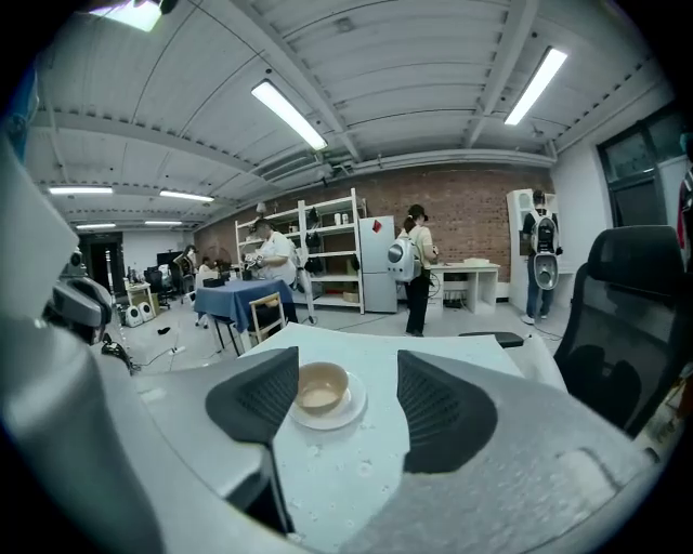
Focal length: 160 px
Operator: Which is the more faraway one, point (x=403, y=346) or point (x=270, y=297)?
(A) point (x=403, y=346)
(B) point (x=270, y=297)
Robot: (B) point (x=270, y=297)
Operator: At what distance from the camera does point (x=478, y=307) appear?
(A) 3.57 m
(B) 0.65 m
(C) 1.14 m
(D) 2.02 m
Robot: (D) 2.02 m
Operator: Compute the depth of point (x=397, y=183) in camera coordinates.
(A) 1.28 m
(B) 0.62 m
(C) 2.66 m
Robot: (C) 2.66 m
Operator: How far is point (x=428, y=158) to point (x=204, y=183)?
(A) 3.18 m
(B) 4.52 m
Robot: (B) 4.52 m
